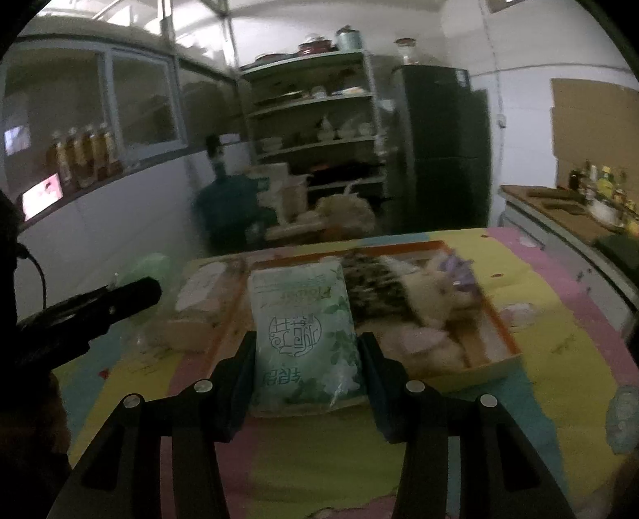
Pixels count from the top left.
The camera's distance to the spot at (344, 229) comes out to 107 cm.
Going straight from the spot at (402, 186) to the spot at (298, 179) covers 99 cm.
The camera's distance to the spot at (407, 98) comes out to 139 cm.
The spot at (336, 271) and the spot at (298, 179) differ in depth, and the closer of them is the spot at (336, 271).
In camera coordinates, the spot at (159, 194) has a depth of 75 cm.
